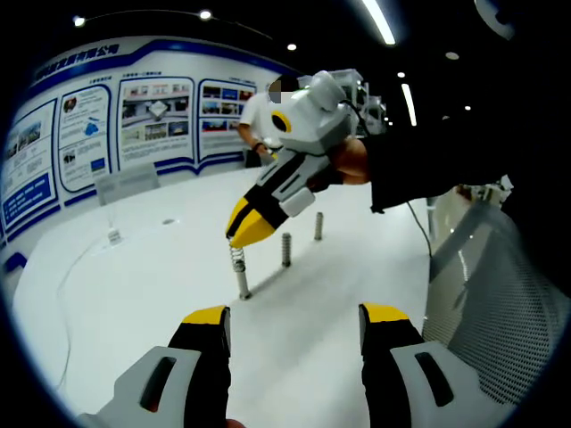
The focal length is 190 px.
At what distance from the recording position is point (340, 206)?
59.4 centimetres

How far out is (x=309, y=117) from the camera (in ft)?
0.50

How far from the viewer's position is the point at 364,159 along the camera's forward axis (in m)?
0.20

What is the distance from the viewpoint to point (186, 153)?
6.257 ft

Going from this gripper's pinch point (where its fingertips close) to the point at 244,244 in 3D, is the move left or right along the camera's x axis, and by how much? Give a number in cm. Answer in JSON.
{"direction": "left", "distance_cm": 5.2}

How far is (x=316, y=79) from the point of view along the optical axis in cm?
13.9

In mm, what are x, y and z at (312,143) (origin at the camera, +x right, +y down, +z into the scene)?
(20, -71, 166)

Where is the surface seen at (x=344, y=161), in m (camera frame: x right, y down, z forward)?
(0.057, -0.062, 0.191)

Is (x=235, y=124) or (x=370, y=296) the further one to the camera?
(x=235, y=124)

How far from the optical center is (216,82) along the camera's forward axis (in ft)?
5.98

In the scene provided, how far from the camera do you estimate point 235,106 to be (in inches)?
86.52

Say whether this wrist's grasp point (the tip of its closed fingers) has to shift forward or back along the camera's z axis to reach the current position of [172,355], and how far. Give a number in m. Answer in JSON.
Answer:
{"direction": "back", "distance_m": 0.068}

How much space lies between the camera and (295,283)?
0.878ft

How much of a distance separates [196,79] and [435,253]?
262.3 cm

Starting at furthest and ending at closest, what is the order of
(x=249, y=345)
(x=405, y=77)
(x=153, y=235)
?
(x=405, y=77)
(x=153, y=235)
(x=249, y=345)

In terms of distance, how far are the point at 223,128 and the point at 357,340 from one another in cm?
260.2

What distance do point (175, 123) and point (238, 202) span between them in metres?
2.19

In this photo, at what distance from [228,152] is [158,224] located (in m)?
2.21

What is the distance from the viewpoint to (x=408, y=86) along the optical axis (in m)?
3.02

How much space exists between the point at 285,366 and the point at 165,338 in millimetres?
144

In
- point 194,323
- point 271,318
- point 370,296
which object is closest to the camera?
point 194,323

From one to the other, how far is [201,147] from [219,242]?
7.019 ft

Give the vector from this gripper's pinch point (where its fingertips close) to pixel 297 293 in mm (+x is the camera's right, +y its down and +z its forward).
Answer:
(5, 45, 133)

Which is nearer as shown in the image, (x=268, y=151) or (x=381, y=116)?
(x=268, y=151)

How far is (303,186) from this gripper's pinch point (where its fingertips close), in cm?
10.6

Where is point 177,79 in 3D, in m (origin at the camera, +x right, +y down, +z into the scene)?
(-1.303, -1.602, 1.430)

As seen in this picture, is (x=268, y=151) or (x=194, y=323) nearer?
(x=194, y=323)
